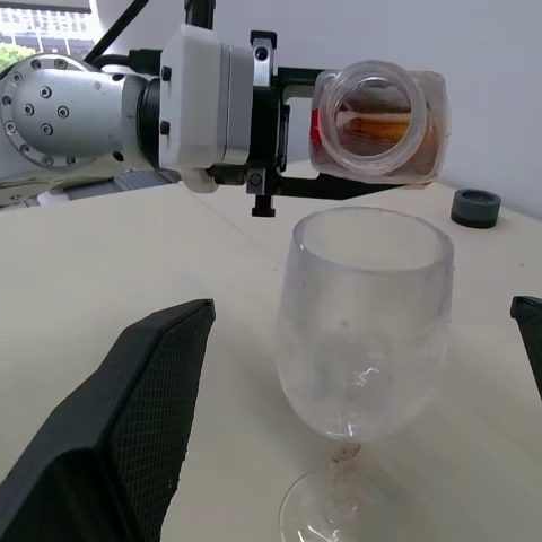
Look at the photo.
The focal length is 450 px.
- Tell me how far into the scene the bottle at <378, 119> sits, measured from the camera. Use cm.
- ~17.6 cm.
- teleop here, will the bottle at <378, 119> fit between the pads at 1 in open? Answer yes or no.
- No.
